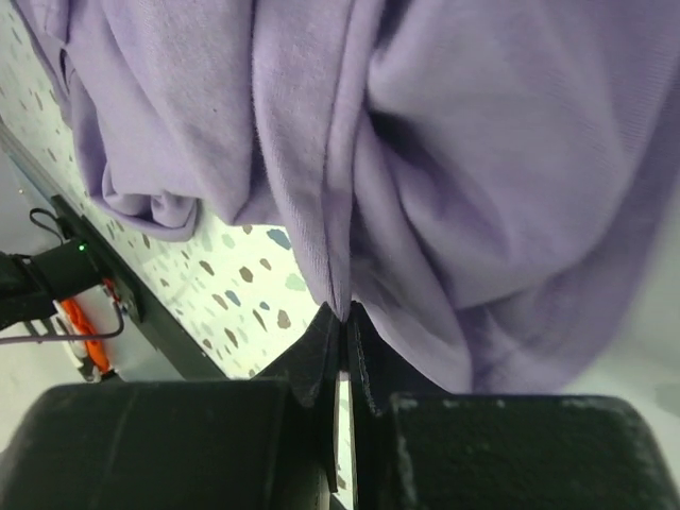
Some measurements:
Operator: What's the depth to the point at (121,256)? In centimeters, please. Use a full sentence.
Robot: The range from the camera to the point at (121,256) is 47.5 centimeters.
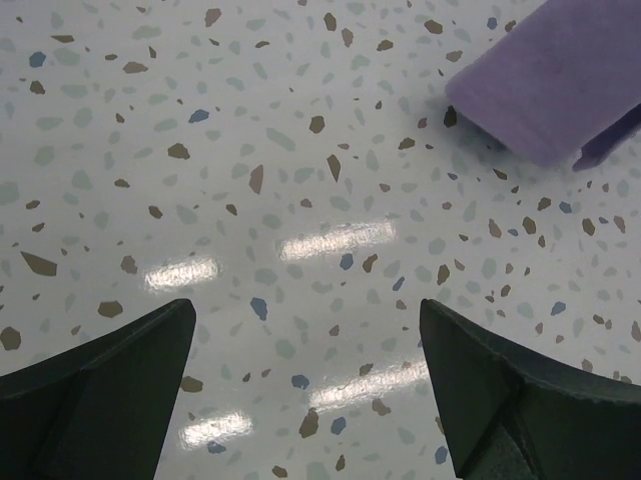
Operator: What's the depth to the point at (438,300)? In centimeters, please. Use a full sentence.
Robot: The range from the camera to the point at (438,300) is 37.3 centimeters.
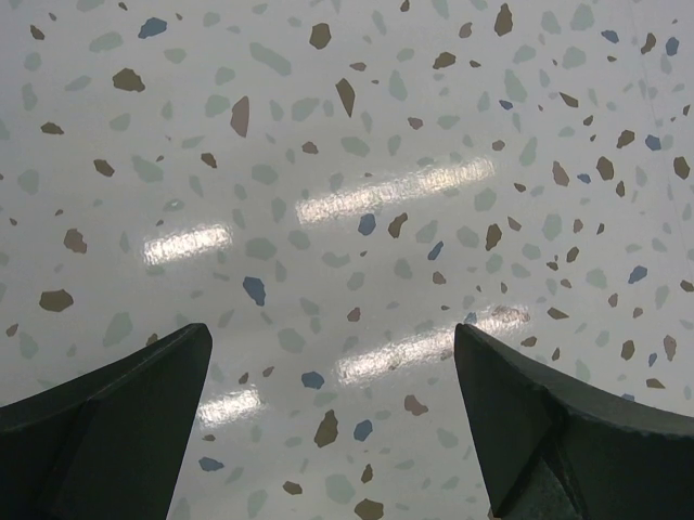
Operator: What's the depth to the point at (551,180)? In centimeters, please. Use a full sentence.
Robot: The range from the camera to the point at (551,180) is 32.2 centimeters.
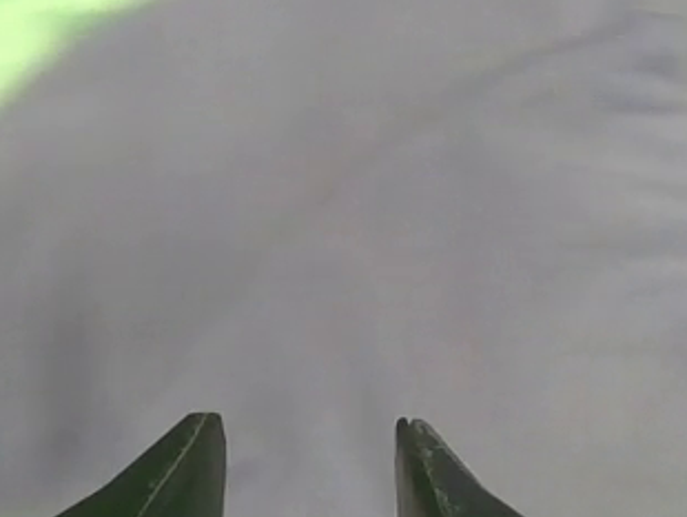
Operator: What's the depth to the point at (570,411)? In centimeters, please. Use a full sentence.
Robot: The range from the camera to the point at (570,411) is 26.0 centimeters.
